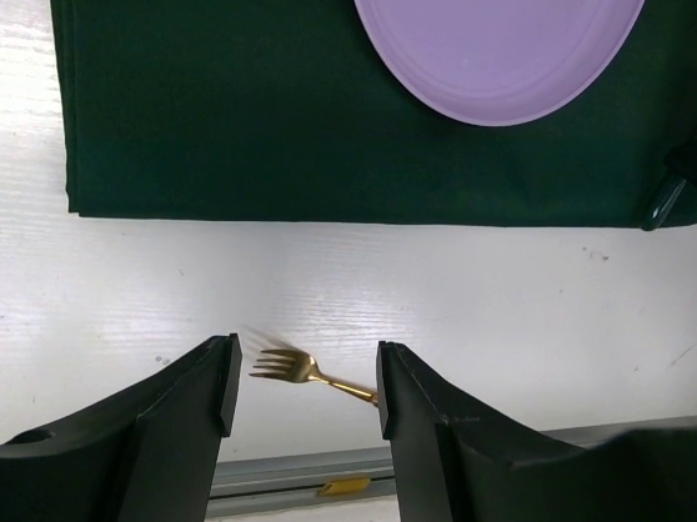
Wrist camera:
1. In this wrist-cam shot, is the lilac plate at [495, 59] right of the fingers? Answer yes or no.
Yes.
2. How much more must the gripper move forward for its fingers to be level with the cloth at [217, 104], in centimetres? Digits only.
16.1
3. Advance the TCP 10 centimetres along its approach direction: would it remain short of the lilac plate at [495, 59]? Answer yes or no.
Yes.
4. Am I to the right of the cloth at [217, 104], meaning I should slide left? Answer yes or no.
Yes.
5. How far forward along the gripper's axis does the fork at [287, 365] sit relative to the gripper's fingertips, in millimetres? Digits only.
97
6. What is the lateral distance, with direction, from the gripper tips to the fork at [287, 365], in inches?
left 0.8
